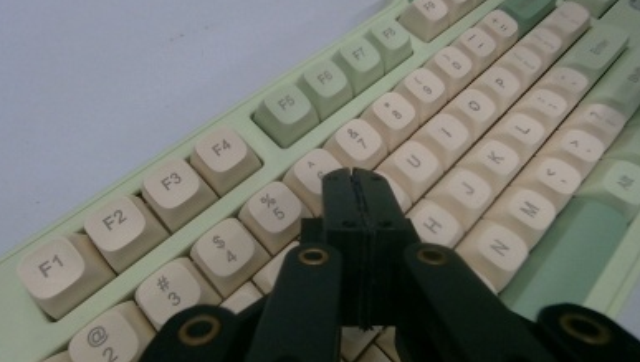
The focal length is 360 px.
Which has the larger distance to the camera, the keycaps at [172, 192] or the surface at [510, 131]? the surface at [510, 131]
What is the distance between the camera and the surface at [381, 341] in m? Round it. 0.09 metres
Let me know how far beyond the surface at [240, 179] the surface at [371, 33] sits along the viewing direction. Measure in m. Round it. 0.03 metres
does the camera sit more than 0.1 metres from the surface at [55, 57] yes
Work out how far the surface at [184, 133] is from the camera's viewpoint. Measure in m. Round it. 0.17 metres
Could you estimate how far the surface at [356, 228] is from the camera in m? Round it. 0.08 metres
